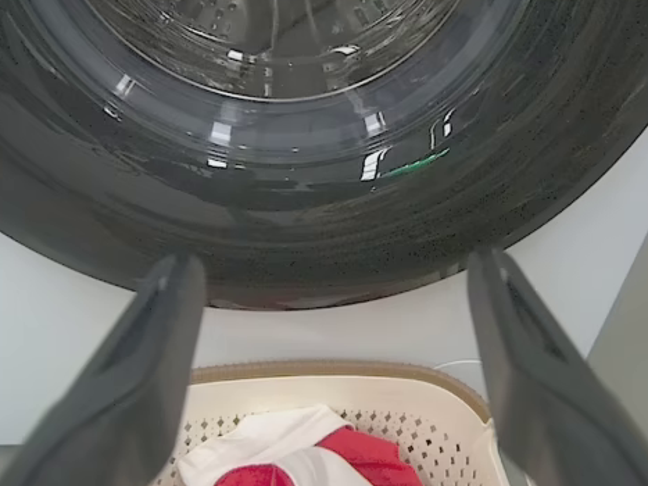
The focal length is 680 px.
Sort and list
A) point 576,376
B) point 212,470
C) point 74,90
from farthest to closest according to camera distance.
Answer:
point 212,470 → point 74,90 → point 576,376

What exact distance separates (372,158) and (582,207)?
0.165m

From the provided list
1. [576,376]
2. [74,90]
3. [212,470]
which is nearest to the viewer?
[576,376]

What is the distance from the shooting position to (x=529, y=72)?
1.288 ft

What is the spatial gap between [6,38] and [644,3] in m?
0.355

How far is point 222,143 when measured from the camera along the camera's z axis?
1.474 ft

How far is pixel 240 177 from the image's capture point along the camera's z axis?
438 mm

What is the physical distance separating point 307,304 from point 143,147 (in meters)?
0.153

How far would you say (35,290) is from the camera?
501 millimetres

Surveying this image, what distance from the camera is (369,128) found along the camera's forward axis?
0.451m

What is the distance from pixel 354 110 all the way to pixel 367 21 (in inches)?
2.38

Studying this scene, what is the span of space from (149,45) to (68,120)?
70 mm

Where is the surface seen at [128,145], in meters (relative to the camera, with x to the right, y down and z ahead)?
(-0.118, -0.060, 0.418)

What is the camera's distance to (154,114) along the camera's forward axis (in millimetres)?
439

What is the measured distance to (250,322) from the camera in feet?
1.748

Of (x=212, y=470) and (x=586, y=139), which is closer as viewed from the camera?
(x=586, y=139)

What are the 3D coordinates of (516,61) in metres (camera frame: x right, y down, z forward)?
(0.116, -0.108, 0.392)

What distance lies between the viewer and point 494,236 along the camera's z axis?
1.454 ft

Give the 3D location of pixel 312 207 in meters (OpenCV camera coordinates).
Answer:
(-0.006, -0.023, 0.440)

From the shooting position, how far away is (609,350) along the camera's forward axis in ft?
2.700

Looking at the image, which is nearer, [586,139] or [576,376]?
[576,376]

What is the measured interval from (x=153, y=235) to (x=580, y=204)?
0.983ft
